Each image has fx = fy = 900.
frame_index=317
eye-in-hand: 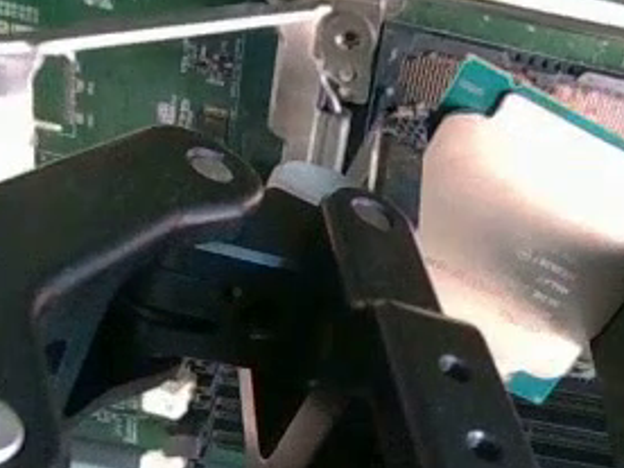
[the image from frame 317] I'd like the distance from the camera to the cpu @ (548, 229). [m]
I'd say 0.143m.
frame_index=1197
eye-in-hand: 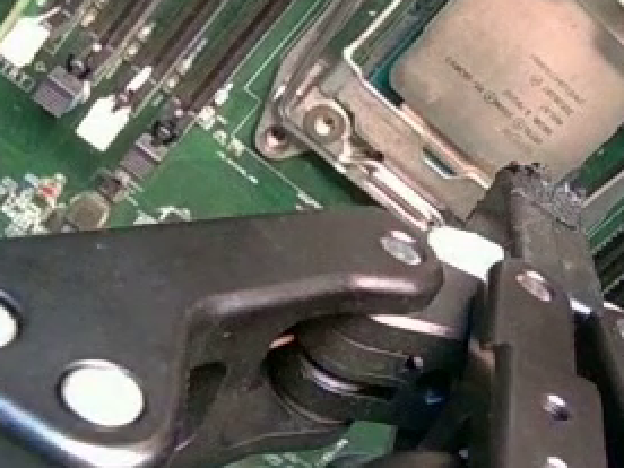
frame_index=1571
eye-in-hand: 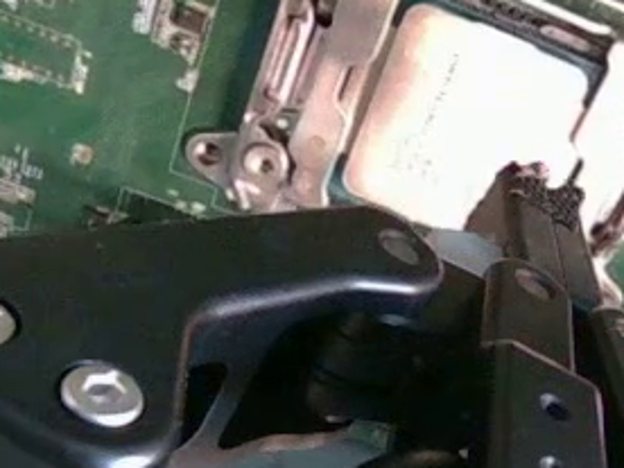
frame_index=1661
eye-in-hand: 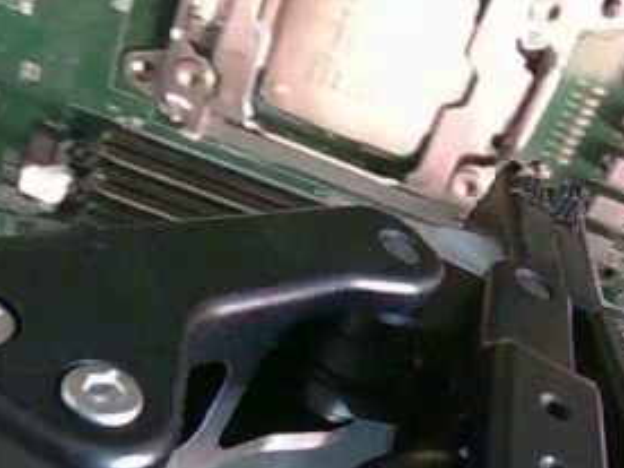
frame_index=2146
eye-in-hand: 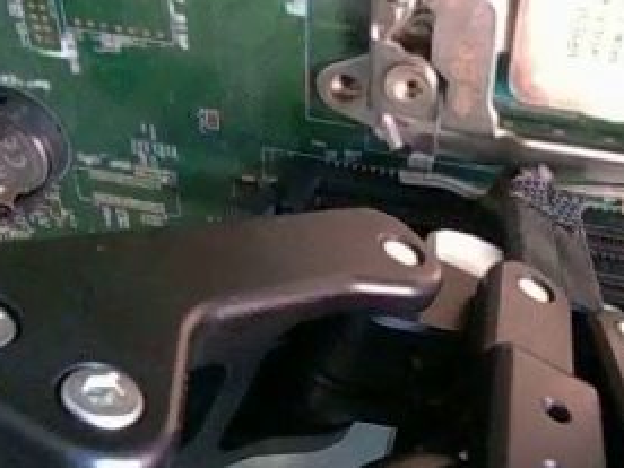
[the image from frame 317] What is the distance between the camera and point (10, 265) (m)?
Roughly 0.082m from the viewpoint.
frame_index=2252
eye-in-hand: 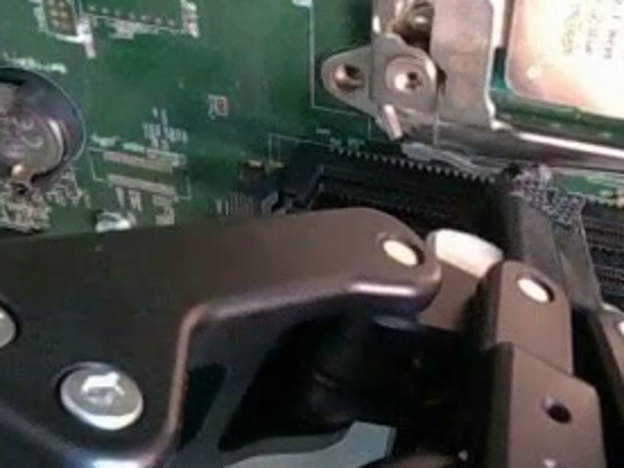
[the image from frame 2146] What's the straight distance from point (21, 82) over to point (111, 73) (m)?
Best guess: 0.019m.
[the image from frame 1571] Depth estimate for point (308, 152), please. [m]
I'd say 0.187m.
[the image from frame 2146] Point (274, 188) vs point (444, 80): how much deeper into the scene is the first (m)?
Something like 0.029m.
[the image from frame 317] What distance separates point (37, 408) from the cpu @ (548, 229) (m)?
Roughly 0.095m in a straight line.
